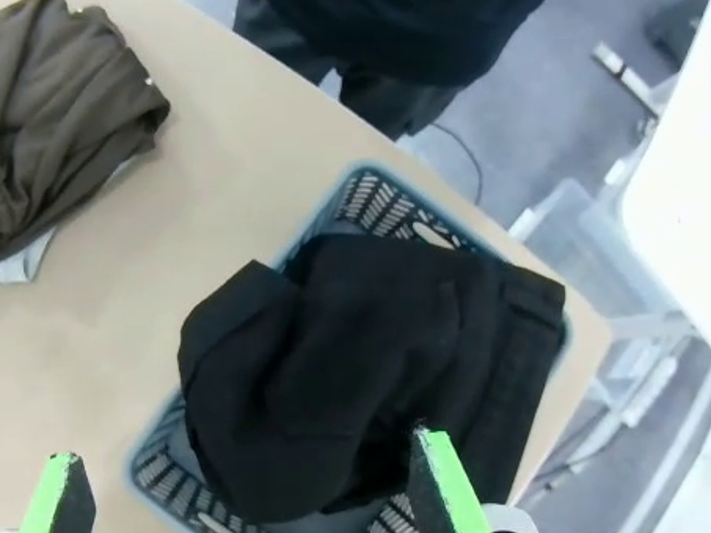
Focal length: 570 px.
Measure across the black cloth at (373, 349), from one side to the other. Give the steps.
Actual span ≈ 19.5 cm
Edge pixels: (363, 235), (387, 494)
Apparent span = √((387 - 363)² + (494 - 235)²) = 260 px
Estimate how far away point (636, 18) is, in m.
1.584
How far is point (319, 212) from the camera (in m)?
0.409
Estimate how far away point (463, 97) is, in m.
1.494
